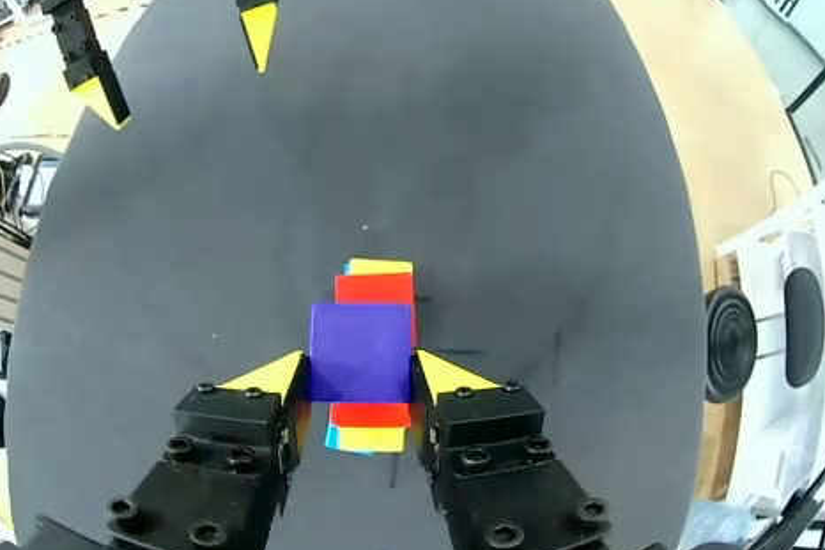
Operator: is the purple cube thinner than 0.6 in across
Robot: no
